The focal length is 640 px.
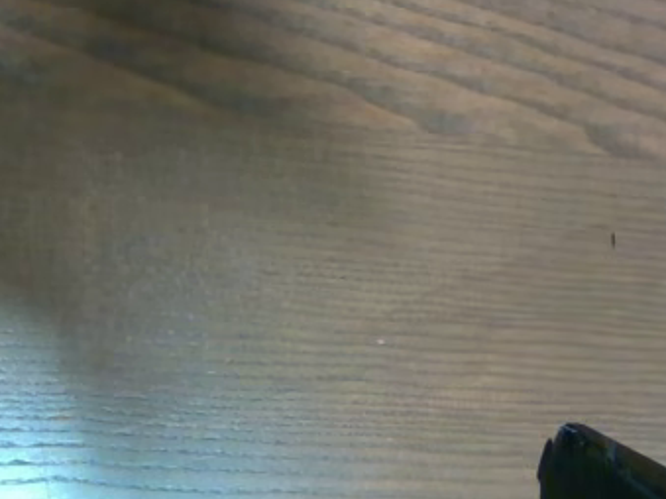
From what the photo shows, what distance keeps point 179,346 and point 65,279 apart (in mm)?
46

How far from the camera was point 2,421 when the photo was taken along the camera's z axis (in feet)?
0.651

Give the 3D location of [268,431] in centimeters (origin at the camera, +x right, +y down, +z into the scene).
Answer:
(-2.4, 6.6, 23.3)

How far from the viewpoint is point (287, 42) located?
24.0 centimetres

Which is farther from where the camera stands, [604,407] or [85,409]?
[604,407]

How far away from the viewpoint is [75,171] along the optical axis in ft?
0.687

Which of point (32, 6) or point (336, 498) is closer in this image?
point (32, 6)

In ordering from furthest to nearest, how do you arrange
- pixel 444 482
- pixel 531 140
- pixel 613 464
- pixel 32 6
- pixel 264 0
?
pixel 531 140, pixel 444 482, pixel 264 0, pixel 32 6, pixel 613 464

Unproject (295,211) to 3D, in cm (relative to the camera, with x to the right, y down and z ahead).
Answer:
(-1.5, -1.4, 23.9)

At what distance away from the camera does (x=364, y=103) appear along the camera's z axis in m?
0.251

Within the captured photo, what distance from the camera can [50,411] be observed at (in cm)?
20.4

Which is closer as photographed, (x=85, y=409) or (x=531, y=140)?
(x=85, y=409)

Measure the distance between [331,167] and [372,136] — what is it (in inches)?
0.85

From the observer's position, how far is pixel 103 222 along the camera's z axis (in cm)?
21.3

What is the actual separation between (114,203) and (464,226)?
0.138m

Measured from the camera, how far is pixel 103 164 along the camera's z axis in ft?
0.699

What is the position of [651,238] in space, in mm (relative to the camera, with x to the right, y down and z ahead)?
(138, -5, 301)

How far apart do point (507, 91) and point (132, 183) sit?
160mm

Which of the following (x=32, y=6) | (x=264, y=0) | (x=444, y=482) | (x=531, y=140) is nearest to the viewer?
(x=32, y=6)

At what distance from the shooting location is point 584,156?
28.9cm

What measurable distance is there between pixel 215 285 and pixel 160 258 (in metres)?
0.022

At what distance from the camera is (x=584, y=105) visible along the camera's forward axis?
29.0 cm

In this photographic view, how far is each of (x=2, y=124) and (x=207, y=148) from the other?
0.231 feet
